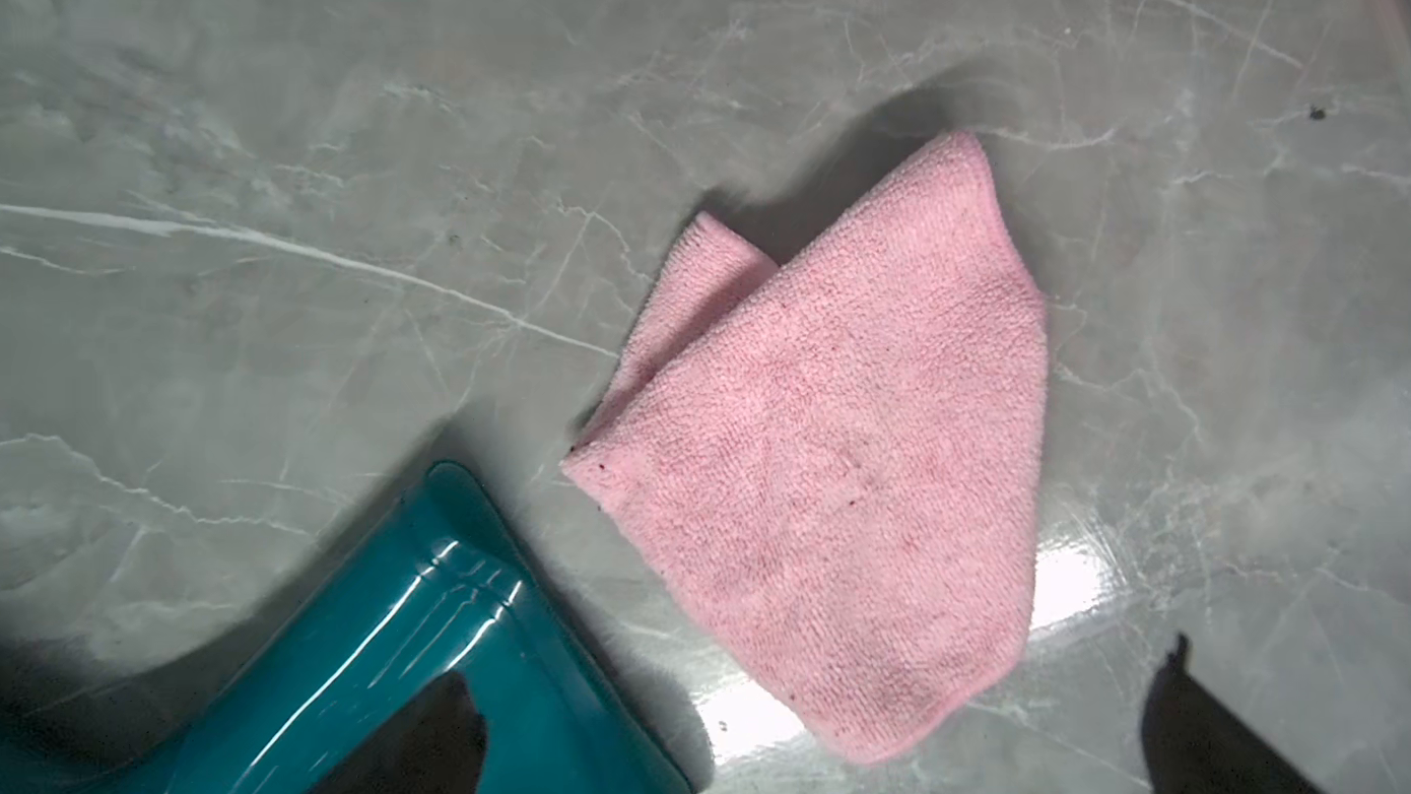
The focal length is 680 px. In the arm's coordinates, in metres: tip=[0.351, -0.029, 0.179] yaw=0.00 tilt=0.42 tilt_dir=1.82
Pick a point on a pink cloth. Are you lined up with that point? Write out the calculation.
Pink cloth: pixel (808, 451)
Where the gripper would land: (831, 458)
Error right in the image ≈ -0.007 m
Error up in the image ≈ 0.003 m
Image right, in the arm's axes = (cos(yaw), sin(yaw)) = (cos(0.00), sin(0.00)) = (1.000, 0.000)
Image up, in the arm's axes = (-sin(yaw), cos(yaw)) = (0.000, 1.000)
Move = error right * image right + error up * image up = -0.007 * (1.000, 0.000) + 0.003 * (0.000, 1.000) = (-0.007, 0.003) m
Target = tip + move = (0.351, -0.029) + (-0.007, 0.003) = (0.344, -0.026) m
Length of the move = sqrt((-0.007)^2 + 0.003^2) = 0.008 m
Lined up (within 0.02 m)? 0.008 < 0.02, so yes
